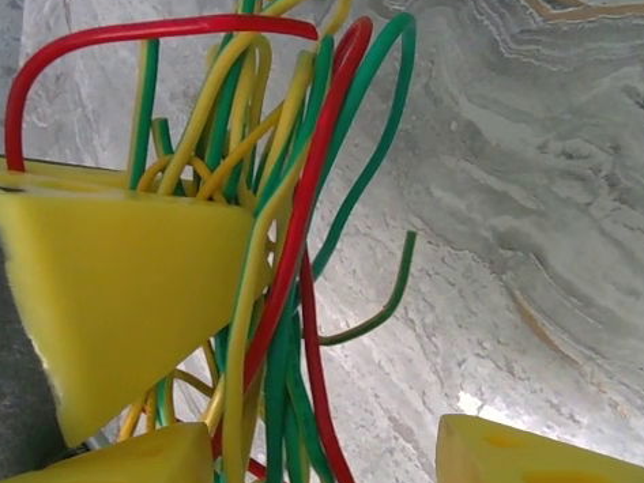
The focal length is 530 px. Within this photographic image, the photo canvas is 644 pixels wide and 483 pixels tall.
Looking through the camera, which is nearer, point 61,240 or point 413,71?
point 61,240

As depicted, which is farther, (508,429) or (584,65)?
(584,65)

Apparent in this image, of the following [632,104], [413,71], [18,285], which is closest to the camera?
[18,285]

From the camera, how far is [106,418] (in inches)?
2.80

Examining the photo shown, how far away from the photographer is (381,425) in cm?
17.3

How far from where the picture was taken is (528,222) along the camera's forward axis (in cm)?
13.7

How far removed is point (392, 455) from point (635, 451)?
72mm

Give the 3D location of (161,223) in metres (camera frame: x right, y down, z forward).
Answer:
(-0.023, -0.003, 0.077)

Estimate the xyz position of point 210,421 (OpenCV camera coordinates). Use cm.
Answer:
(-2.0, 3.1, 9.3)

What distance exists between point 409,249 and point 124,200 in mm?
106

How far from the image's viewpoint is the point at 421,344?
0.531ft

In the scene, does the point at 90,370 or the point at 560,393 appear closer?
the point at 90,370

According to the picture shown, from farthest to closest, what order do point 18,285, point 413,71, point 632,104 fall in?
1. point 413,71
2. point 632,104
3. point 18,285

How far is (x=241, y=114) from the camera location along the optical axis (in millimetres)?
95

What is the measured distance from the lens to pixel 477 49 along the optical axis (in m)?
0.148

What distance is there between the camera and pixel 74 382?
0.223 ft

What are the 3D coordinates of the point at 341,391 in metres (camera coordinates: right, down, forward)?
(0.007, 0.052, 0.186)

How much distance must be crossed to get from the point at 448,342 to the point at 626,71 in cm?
8.3

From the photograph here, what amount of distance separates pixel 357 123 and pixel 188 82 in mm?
118

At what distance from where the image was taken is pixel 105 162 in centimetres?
33.1

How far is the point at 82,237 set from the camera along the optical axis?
0.068 metres

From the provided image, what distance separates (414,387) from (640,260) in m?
0.074

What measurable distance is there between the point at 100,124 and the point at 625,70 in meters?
0.306
